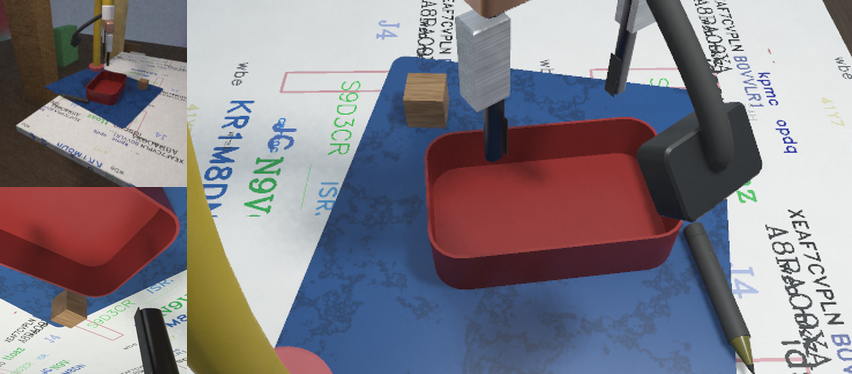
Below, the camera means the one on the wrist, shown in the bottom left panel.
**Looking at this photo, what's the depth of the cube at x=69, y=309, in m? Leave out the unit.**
0.317

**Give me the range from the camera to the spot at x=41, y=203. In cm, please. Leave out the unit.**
22.9

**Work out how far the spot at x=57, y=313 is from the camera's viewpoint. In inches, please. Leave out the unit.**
12.9

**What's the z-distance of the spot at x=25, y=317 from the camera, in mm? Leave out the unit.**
401

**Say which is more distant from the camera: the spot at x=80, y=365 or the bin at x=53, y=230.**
spot at x=80, y=365

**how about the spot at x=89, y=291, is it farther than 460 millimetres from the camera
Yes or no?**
no

